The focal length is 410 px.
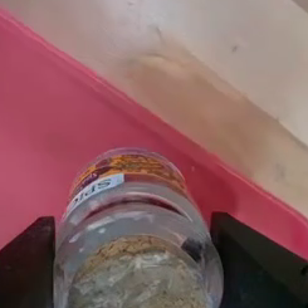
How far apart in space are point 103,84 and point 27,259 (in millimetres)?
128

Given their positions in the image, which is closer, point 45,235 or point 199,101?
point 45,235

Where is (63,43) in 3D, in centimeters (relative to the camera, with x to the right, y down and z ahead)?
(-4.3, -5.2, 18.8)

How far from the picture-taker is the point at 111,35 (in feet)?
0.619

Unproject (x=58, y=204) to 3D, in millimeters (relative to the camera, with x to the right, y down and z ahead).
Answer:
(-49, 26, 202)

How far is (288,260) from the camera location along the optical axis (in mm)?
82

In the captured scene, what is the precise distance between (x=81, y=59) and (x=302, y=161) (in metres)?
0.114

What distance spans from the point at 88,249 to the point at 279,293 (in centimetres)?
3.7

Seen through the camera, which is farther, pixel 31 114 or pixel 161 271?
pixel 31 114

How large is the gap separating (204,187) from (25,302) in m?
0.142

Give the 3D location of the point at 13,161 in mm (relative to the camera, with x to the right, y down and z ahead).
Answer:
(-71, 4, 197)

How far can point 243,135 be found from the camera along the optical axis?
0.654 feet

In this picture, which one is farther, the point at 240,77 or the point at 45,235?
the point at 240,77

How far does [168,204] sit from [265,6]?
128 mm

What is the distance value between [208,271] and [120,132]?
0.116 m

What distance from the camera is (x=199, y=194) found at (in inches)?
7.99

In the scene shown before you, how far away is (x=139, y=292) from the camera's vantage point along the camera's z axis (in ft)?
0.273

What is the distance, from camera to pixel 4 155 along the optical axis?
0.645ft

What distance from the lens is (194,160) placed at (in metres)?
0.200

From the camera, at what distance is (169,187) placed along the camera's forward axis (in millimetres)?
104

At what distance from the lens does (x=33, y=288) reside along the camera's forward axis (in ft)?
0.244
